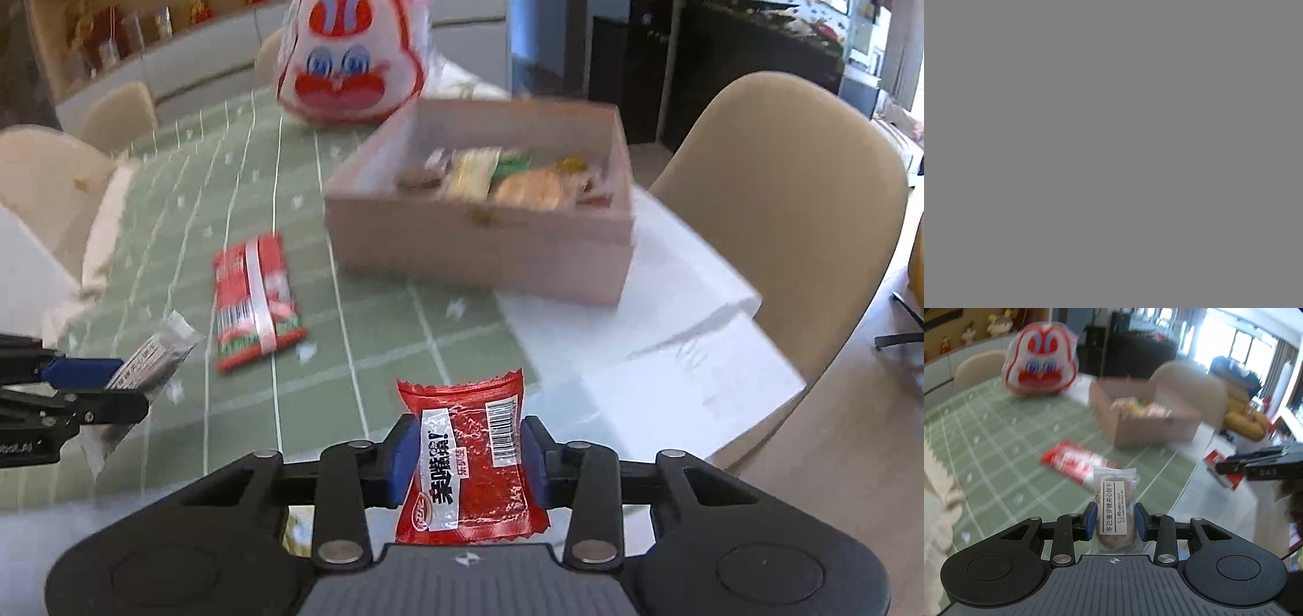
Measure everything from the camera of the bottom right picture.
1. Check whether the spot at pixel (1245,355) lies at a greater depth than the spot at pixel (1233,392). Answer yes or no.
Yes.
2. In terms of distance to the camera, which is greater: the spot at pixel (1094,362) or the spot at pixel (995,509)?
The spot at pixel (1094,362).
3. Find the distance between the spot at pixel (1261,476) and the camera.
Around 6 inches.
